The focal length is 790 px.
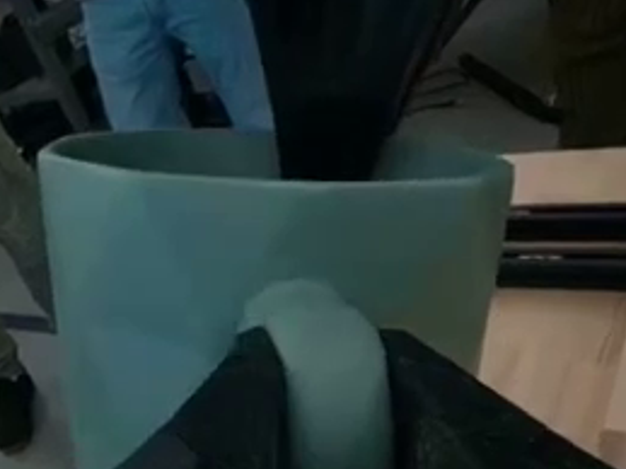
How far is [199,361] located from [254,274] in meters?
0.017

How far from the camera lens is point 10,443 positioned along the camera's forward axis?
6.594 feet

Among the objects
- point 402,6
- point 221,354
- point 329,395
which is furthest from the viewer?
point 402,6

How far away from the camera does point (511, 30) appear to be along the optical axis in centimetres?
364.9

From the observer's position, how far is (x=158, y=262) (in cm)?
11.5

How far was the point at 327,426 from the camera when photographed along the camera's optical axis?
90mm

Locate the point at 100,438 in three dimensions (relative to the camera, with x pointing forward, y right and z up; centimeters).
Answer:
(13.1, -3.6, -3.5)

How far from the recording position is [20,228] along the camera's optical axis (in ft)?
6.012

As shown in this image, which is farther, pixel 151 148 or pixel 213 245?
pixel 151 148

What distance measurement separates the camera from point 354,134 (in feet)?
0.578

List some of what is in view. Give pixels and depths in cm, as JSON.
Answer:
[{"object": "teal green mug", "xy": [264, 279], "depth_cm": 11.3}]

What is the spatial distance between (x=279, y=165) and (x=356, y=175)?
0.018 m

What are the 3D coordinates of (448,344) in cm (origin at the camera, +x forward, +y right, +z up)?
(12.6, 2.1, -1.8)

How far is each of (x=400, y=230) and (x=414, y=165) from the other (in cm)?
7.1

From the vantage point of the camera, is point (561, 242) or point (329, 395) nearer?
point (329, 395)

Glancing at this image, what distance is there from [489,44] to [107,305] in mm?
3666

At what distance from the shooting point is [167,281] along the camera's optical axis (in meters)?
0.115

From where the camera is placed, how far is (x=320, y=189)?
0.363 ft
